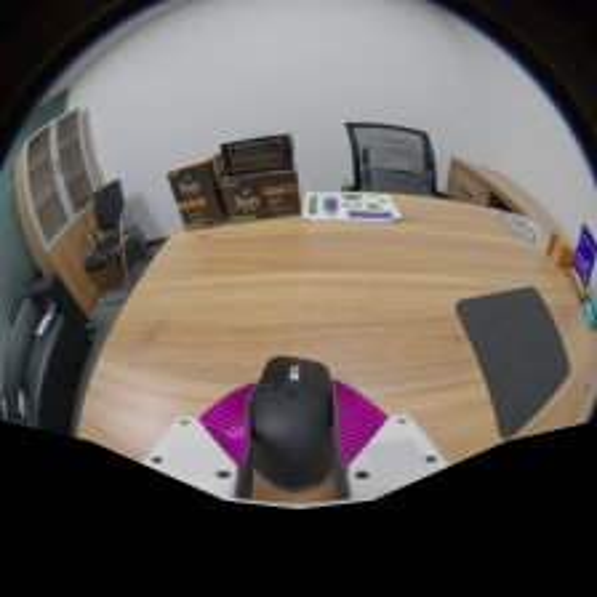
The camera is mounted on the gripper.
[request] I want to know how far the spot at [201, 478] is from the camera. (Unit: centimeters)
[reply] 5.7 cm.
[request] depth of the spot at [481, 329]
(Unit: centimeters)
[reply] 23.1 cm.
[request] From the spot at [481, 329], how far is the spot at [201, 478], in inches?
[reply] 12.7 in.
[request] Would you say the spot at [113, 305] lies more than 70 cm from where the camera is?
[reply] Yes.
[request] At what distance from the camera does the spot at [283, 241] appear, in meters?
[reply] 0.391 m.
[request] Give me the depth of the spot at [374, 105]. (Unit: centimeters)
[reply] 104.9 cm.
